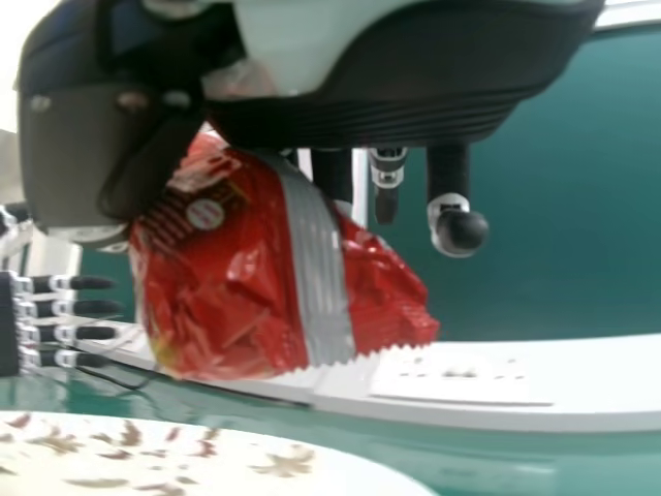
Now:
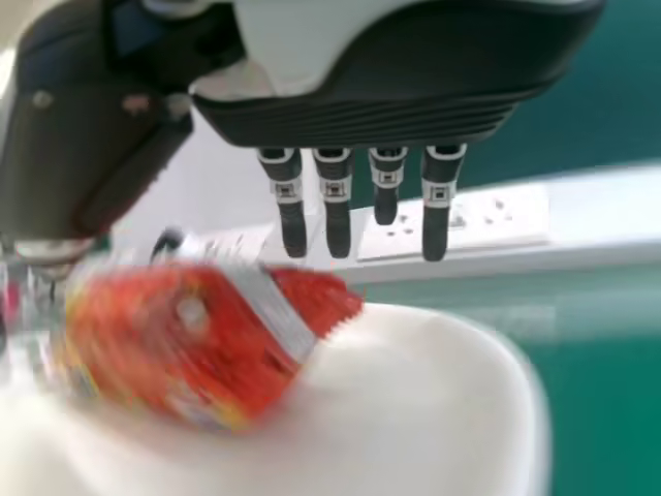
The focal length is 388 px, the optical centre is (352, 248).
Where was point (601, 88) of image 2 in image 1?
[629, 256]
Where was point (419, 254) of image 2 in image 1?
[428, 400]
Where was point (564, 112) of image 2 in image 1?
[590, 276]
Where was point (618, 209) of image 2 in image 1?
[624, 382]
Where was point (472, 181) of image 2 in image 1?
[491, 331]
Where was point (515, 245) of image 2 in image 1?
[519, 405]
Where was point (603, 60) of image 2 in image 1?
[636, 228]
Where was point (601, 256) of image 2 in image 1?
[598, 428]
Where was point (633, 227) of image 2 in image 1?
[634, 403]
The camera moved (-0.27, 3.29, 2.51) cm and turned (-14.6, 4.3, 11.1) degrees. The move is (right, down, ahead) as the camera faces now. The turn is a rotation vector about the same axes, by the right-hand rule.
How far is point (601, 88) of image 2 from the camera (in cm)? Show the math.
In image 1: (629, 256)
Lens distortion: too large to triangulate
Depth by eye: about 37.3 cm
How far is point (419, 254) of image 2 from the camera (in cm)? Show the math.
In image 1: (428, 400)
Lens distortion: too large to triangulate
Depth by eye: about 39.8 cm
